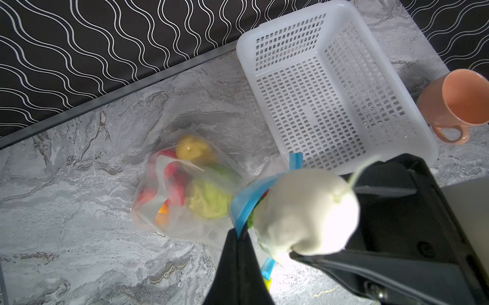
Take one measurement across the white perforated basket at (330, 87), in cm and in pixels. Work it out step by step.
Physical size ≈ 26.6 cm
Edges: (269, 129), (396, 72)
Apparent size = sqrt((396 - 269)^2 + (129 - 72)^2) = 139 px
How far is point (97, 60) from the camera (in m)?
0.352
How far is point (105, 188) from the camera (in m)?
0.366
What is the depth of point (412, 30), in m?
0.472
